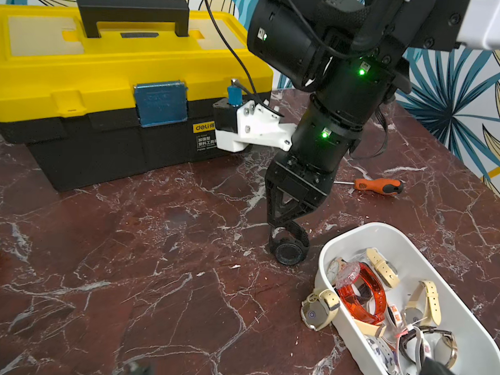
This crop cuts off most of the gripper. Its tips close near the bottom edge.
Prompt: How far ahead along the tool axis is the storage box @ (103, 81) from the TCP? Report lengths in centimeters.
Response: 31 centimeters ahead.

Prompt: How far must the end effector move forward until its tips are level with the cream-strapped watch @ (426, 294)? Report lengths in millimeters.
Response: Something like 235 millimeters.

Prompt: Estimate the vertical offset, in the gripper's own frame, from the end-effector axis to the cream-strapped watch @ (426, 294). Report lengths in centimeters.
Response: Shift 18 centimeters down.

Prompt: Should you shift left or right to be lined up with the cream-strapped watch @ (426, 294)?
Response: I'd say right.

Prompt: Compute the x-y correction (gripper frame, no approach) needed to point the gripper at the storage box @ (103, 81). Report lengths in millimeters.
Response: Move 220 millimeters left and 74 millimeters up.

